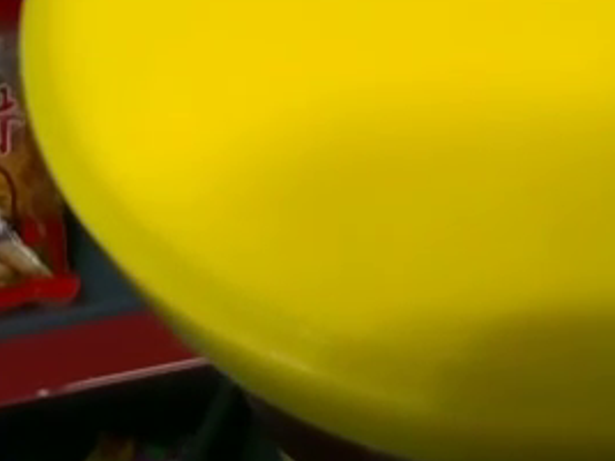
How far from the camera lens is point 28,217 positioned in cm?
49.6

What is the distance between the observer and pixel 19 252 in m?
0.479

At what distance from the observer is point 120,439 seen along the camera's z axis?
908 millimetres

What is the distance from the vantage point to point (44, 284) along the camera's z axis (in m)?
0.475

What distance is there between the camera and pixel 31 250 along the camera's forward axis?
48.1 cm

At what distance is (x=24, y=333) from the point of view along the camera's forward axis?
1.522ft
